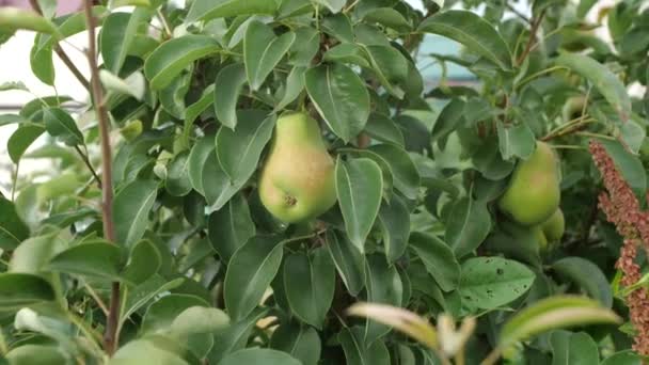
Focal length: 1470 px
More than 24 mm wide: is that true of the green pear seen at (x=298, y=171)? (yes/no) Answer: Yes.
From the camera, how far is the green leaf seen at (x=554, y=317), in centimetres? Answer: 80.4 cm.
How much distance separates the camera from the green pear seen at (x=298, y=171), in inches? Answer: 44.6 in.
